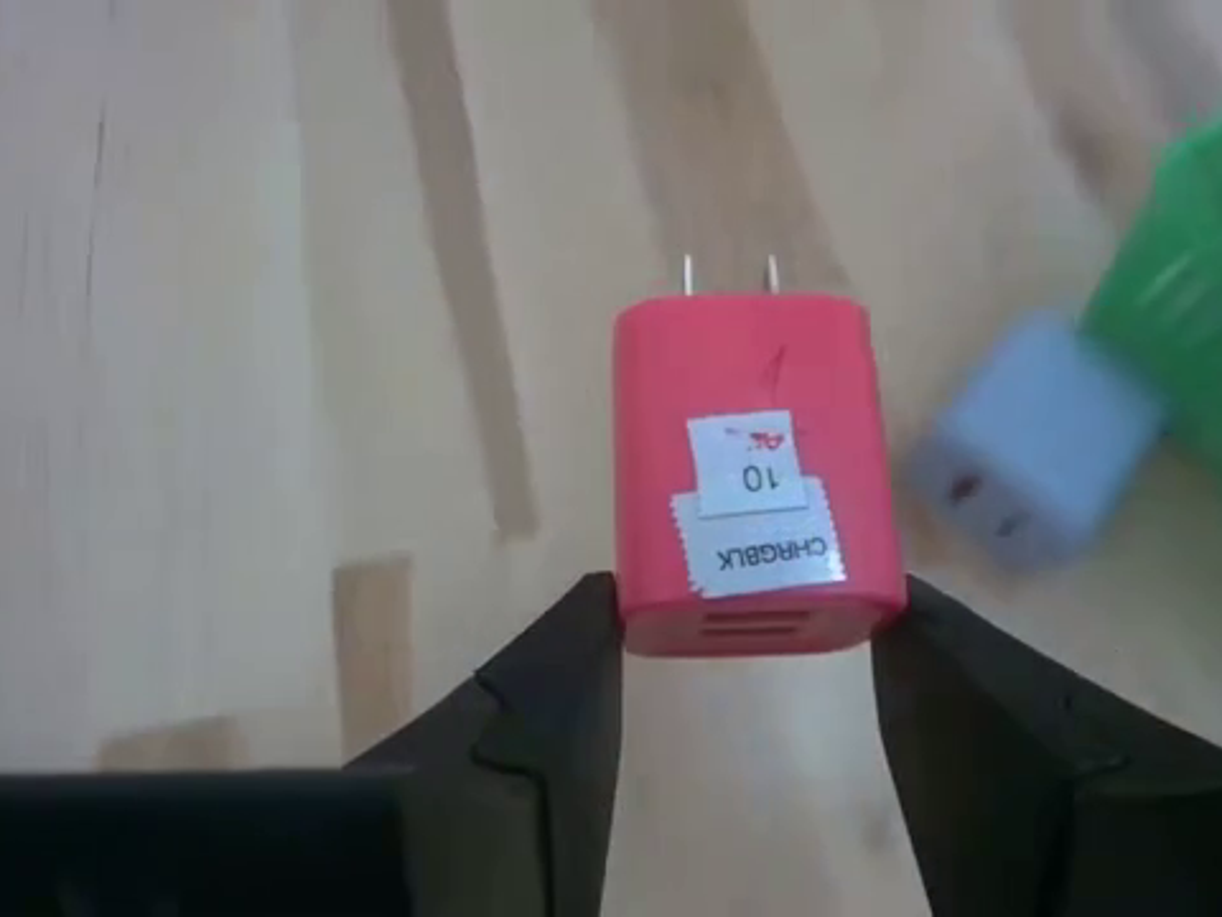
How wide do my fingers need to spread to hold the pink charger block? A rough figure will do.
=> About 31 millimetres
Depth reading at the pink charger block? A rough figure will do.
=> About 91 millimetres
